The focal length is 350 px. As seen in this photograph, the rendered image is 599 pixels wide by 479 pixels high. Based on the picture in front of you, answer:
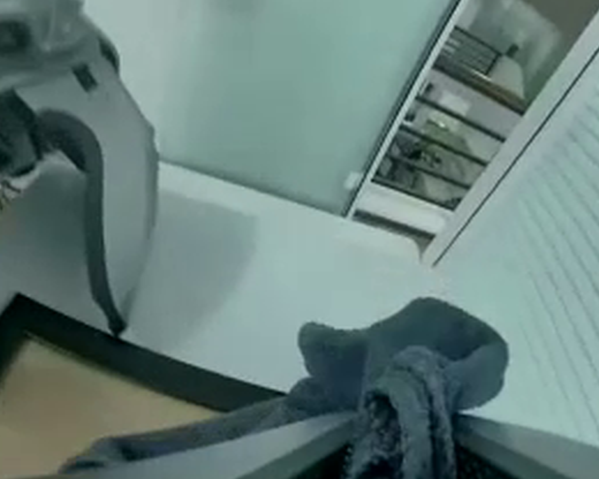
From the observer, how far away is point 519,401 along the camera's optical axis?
325 millimetres

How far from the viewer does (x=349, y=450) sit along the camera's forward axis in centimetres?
8.5

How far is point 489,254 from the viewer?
0.461 m

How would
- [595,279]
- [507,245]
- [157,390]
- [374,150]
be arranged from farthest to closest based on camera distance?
1. [374,150]
2. [507,245]
3. [595,279]
4. [157,390]

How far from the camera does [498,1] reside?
2.389m

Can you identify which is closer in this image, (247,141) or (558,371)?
(558,371)

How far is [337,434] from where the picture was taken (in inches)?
3.42

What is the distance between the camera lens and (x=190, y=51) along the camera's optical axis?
1249 mm

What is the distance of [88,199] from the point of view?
5.14 inches

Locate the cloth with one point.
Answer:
[395, 422]

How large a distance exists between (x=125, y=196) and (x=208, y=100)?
137.8 cm

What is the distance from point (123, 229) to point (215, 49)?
132.9 centimetres

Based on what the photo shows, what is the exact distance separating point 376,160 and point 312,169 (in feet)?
0.945

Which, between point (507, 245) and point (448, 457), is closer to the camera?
point (448, 457)

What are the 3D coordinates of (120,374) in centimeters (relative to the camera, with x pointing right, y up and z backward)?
(-7.5, -5.3, -13.8)

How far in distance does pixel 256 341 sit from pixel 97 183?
0.100 meters

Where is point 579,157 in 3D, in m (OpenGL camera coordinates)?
(0.337, 0.106, -0.326)

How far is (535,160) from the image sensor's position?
15.99 inches
